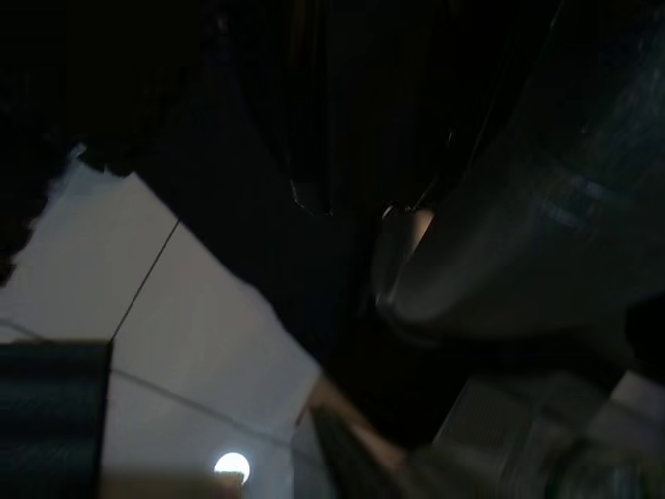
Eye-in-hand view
Judging from the image, how far is the point at [333, 179] from the point at [393, 176] (millimeters)? about 12 millimeters
what depth is the point at [287, 324] at
(in millimeters) about 576 millimeters
The point at [393, 176] and the point at [74, 201]: which one is nearer to the camera? the point at [393, 176]
Any idea how far the point at [74, 201] is from the point at [343, 311] (millimeters)? about 419 millimeters
Who's closer to the camera, the point at [333, 179] or the point at [77, 152]? the point at [333, 179]
Depth to the point at [655, 88], please. (in millimeters) about 135 millimeters
